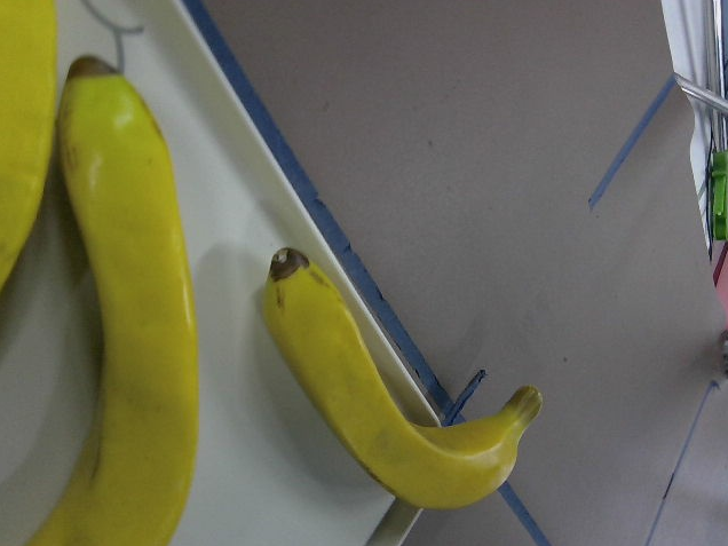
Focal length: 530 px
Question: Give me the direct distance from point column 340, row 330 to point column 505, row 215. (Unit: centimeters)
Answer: Approximately 17.3 centimeters.

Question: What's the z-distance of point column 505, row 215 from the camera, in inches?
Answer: Approximately 13.6 inches.

